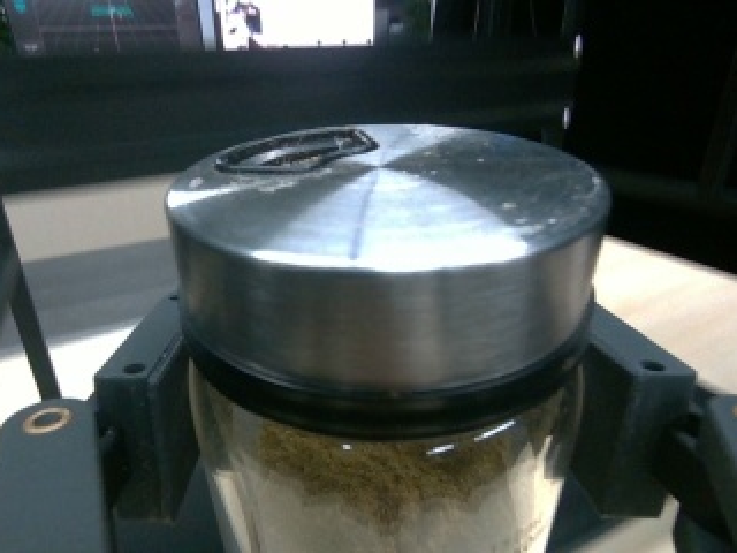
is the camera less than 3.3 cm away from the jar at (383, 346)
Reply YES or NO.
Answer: NO
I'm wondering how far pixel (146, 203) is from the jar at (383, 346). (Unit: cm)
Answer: The distance of the jar at (383, 346) from pixel (146, 203) is about 151.2 cm.
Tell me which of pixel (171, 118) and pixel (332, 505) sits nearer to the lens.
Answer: When pixel (171, 118) and pixel (332, 505) are compared by distance to the camera, the closer is pixel (332, 505).
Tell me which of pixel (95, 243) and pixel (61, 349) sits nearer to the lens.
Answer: Pixel (95, 243) and pixel (61, 349) differ in depth, and the closer of them is pixel (61, 349).
